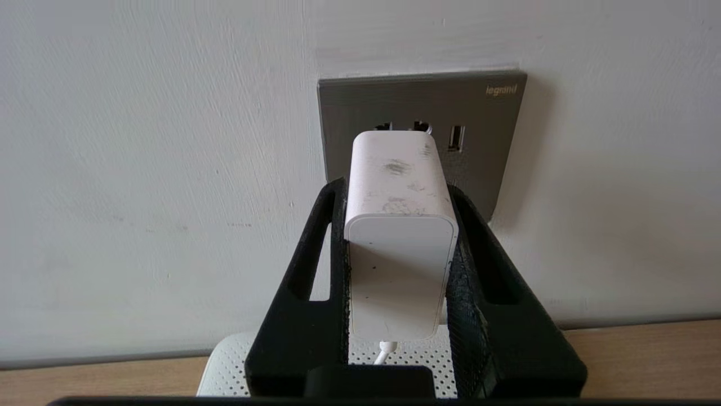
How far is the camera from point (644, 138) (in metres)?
0.18

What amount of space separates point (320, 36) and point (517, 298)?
11.7 centimetres

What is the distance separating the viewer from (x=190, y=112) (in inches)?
6.19

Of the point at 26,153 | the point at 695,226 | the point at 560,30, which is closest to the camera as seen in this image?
the point at 560,30

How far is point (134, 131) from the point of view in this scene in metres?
0.16

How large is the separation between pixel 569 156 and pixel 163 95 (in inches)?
7.47

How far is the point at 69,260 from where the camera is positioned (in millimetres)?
206

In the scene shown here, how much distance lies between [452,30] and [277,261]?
0.15 m

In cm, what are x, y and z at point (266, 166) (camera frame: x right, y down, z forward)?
(-4.5, -2.0, 17.5)

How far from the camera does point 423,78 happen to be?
146 mm

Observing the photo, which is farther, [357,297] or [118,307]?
[118,307]

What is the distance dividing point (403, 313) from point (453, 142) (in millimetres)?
84

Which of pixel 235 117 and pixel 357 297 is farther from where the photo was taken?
pixel 235 117

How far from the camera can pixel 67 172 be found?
0.17 meters

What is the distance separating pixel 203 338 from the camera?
257 mm

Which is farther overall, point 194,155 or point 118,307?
point 118,307

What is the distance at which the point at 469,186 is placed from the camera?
0.18m

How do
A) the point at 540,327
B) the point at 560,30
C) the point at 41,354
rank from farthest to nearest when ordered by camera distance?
1. the point at 41,354
2. the point at 560,30
3. the point at 540,327

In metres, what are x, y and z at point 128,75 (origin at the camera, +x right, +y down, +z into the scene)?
(-0.094, -0.054, 0.147)

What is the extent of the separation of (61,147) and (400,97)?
15.3 centimetres

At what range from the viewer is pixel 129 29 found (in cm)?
13.7

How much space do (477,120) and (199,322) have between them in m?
0.21

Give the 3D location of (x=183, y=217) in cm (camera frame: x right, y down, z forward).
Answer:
(-9.3, 0.5, 19.2)
